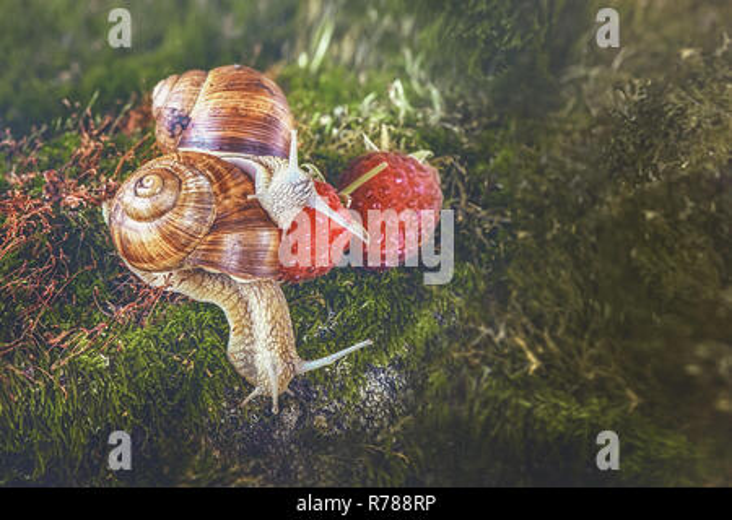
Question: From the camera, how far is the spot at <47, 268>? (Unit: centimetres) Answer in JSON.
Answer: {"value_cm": 23.7}

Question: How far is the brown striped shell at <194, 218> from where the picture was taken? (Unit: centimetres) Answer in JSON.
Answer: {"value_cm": 21.4}

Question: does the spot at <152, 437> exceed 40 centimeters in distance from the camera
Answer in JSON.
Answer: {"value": false}

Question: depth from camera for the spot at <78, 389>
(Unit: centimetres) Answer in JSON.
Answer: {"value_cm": 23.3}

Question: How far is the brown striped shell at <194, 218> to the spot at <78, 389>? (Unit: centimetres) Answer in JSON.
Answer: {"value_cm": 5.5}

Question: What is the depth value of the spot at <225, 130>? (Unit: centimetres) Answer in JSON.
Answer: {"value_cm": 22.6}

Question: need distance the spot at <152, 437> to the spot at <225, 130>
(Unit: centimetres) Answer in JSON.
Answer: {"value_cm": 7.7}

